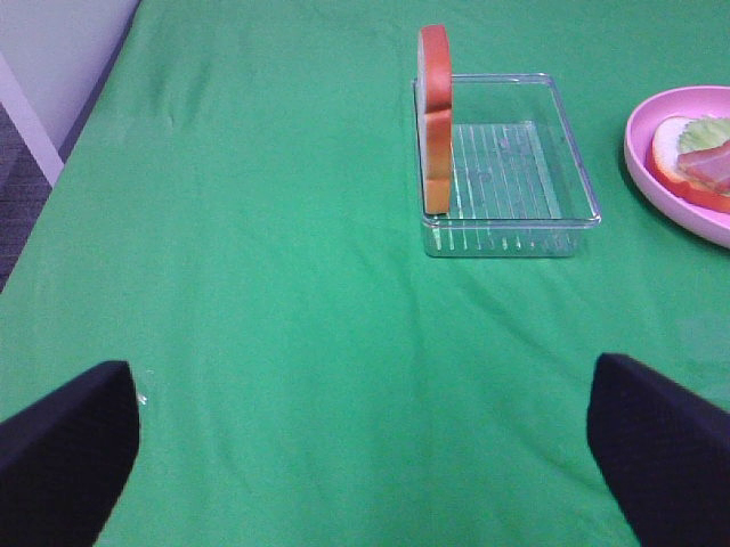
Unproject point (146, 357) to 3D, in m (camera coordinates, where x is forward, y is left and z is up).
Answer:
(0.404, 0.154, -0.078)

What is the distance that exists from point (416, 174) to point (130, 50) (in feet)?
1.265

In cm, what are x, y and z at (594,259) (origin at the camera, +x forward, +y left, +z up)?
(45.8, -18.8, -0.9)

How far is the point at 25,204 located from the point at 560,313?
1.402m

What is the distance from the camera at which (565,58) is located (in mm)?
646

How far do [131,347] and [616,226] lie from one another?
39.9cm

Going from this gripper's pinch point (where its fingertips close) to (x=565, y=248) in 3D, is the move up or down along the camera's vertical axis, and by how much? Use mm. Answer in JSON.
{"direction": "up", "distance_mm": 31}

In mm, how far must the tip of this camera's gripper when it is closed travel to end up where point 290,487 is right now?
256

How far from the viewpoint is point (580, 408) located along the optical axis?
37.7cm

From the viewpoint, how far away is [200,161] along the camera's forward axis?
539 millimetres

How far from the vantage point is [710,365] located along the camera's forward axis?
396 mm

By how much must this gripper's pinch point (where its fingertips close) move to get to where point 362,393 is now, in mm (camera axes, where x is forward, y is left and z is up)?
(263, 0, -67)

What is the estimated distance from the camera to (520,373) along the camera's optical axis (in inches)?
15.50

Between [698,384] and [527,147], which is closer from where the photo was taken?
[698,384]

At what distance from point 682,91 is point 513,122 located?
162 mm

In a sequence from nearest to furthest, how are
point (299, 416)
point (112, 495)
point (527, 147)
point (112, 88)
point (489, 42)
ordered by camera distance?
point (112, 495)
point (299, 416)
point (527, 147)
point (112, 88)
point (489, 42)

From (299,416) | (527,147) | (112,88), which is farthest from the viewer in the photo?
(112,88)

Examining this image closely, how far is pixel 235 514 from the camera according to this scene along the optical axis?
0.337 metres

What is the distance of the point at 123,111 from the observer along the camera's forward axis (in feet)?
1.933

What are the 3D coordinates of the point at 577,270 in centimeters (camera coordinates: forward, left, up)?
(45.1, -17.1, -1.8)

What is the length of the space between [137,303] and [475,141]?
0.341m

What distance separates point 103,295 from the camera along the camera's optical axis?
438 mm

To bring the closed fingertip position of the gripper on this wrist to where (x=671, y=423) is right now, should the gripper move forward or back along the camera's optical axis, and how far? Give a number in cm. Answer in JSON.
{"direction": "back", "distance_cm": 2.7}

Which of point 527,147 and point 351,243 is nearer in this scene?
point 351,243

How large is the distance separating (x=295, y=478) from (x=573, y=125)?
16.79 inches

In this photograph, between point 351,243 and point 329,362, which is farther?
point 351,243

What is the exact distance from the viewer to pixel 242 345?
40.9cm
